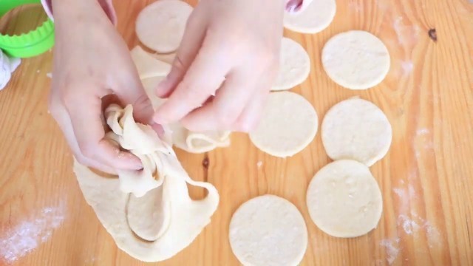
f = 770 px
Would you say the round dough disc at column 344, row 199 is wider than 10cm?
No.
What's the depth to the round dough disc at column 344, row 199?
79.8cm.
